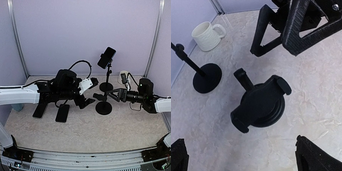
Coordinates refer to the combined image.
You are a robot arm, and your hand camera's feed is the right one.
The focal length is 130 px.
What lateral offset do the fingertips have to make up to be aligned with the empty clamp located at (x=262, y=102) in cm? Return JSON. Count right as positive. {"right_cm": 2.5}
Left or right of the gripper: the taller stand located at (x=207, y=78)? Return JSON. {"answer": "left"}
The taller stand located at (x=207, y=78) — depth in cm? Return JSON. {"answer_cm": 42.7}
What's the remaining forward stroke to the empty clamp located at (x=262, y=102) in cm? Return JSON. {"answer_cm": 6.3}
